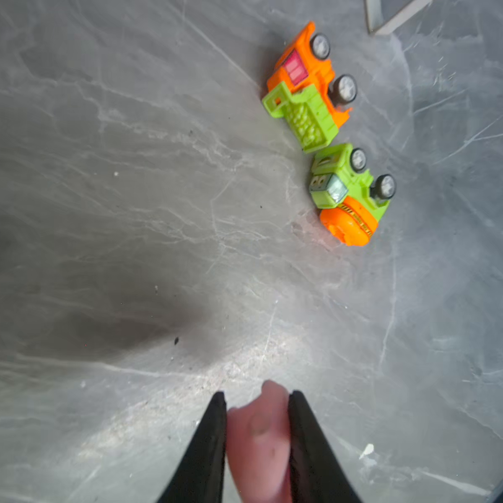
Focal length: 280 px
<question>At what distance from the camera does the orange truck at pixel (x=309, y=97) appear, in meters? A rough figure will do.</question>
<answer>0.14 m</answer>
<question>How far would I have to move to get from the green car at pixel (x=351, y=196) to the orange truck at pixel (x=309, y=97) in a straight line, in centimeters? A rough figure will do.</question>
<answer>5 cm</answer>
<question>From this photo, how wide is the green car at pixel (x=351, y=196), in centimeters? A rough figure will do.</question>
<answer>5 cm</answer>
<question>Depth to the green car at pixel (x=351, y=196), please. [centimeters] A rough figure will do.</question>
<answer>15 cm</answer>
